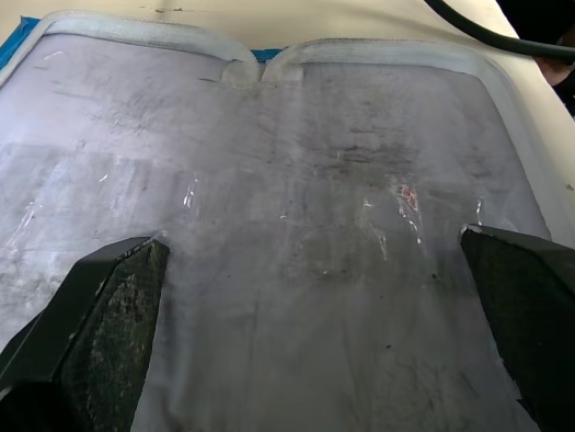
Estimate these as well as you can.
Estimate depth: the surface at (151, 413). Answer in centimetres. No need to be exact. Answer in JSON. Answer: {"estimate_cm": 8}
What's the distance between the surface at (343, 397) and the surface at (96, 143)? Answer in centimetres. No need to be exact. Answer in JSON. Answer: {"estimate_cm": 9}
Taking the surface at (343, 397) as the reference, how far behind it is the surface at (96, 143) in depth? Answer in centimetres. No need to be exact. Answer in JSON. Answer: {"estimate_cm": 3}
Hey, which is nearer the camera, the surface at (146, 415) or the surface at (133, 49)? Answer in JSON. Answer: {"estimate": "surface at (146, 415)"}
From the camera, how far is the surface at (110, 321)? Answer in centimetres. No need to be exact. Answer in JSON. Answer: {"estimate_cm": 7}
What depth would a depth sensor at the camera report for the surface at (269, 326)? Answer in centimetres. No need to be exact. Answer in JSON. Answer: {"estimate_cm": 9}
